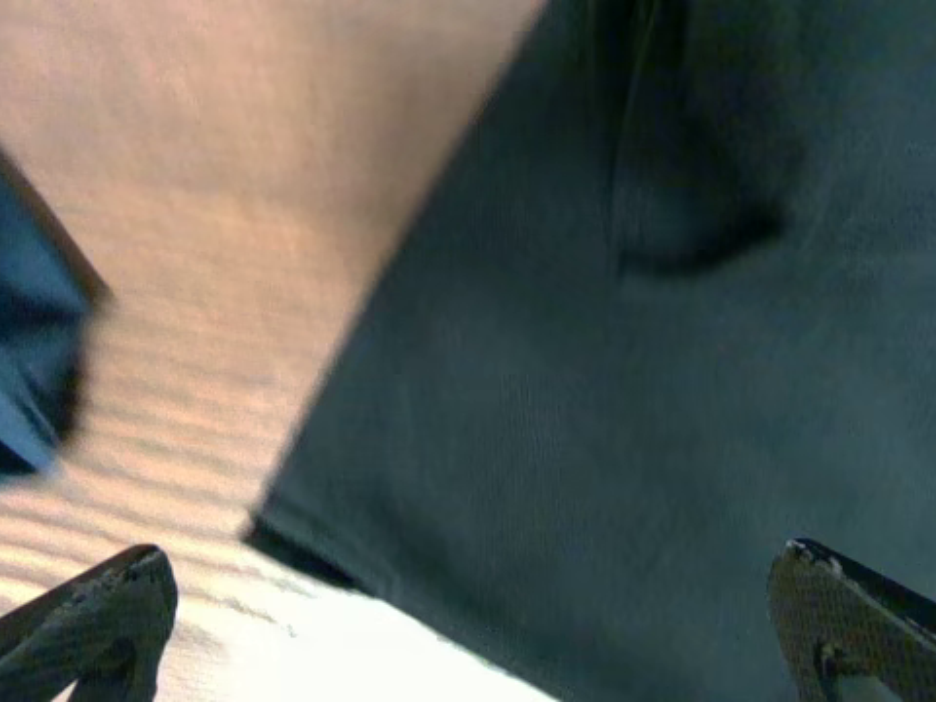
**Question:** Does the black fabric at pixel (x=716, y=344) appear on the right-hand side relative to the gripper? Answer in JSON.
**Answer:** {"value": true}

**Question:** How far forward must the end effector still travel before its fingertips draw level with the black fabric at pixel (x=716, y=344), in inches? Roughly is fine. Answer in JSON.
**Answer:** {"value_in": 4}

